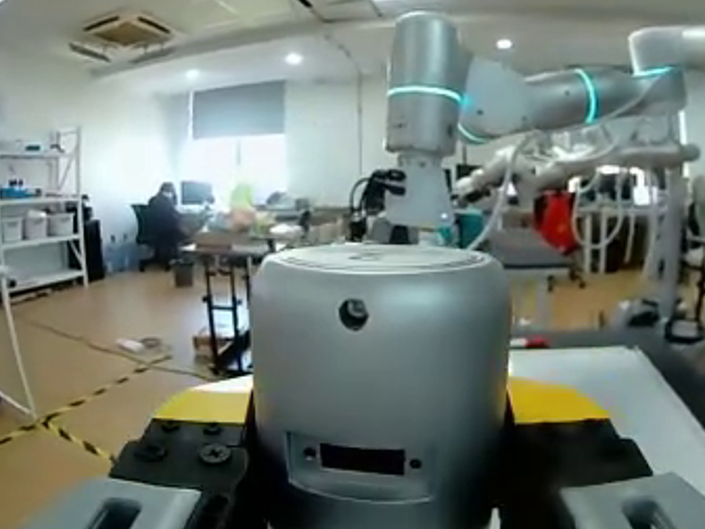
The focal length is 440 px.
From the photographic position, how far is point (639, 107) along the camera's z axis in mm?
634

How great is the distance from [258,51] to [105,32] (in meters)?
1.654

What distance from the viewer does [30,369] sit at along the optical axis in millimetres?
2162

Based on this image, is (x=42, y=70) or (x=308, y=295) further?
(x=42, y=70)

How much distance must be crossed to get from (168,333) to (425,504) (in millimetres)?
3336

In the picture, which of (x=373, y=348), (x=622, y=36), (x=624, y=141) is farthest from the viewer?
(x=622, y=36)

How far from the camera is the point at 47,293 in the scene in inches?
151.27

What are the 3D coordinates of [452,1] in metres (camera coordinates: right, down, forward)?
(0.846, -2.246, 3.244)

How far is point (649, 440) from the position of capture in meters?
0.391

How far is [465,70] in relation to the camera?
52.8 cm

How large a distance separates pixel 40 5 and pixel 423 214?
3.920 meters

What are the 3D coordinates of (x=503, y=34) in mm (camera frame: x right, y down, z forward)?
(1468, -2225, 3727)

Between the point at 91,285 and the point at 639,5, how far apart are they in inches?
243.16

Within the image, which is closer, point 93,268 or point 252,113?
point 93,268

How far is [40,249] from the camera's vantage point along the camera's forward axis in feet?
12.895

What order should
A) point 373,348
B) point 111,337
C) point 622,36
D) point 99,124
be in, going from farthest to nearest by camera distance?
point 99,124, point 622,36, point 111,337, point 373,348

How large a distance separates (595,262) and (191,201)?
16.084 ft

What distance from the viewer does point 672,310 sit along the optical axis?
6.195 feet

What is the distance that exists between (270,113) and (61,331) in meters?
3.509

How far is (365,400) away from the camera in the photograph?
0.248ft

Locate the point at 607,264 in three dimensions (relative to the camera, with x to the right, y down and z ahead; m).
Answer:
(2.780, 0.089, 4.302)

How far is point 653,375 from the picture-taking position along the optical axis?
0.538 m

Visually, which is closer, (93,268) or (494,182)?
(494,182)
